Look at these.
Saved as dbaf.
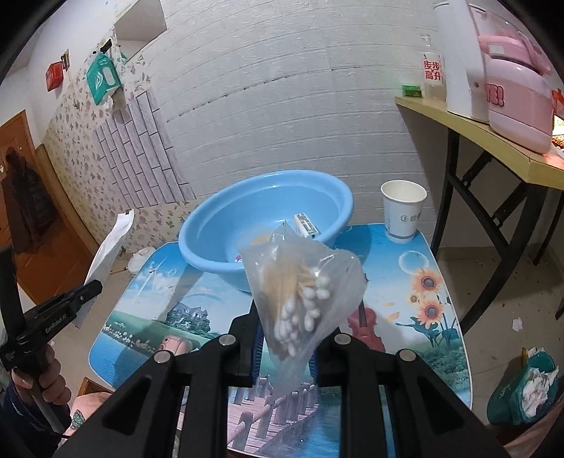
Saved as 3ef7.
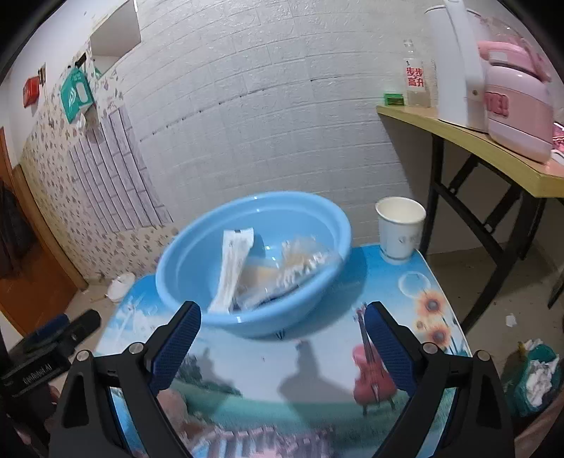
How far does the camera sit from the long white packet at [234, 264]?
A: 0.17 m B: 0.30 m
B: 0.30 m

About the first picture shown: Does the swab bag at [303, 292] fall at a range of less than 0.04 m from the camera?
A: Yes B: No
B: No

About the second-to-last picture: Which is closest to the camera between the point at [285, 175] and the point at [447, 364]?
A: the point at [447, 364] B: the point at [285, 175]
A: the point at [447, 364]

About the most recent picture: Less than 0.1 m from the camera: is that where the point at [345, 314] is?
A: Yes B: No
B: No

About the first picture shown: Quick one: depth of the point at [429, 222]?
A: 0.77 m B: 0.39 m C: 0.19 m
A: 0.77 m

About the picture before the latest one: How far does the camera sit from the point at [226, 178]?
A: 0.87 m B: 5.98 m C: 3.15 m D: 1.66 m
A: 0.87 m

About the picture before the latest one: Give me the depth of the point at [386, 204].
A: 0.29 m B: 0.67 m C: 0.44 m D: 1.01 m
A: 0.29 m

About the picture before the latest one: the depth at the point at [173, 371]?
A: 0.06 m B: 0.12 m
A: 0.06 m

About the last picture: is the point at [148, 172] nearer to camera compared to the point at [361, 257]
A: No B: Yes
A: No

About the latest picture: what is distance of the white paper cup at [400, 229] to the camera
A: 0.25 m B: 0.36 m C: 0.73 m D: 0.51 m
A: 0.25 m

